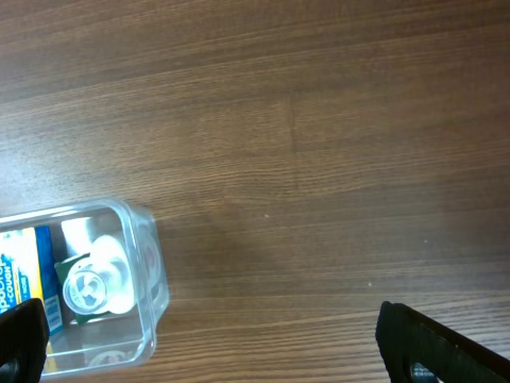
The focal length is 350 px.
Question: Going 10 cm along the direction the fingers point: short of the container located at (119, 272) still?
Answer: yes

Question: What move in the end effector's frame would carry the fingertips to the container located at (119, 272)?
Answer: left by 3.7 in, down by 5.1 in, forward by 7.2 in

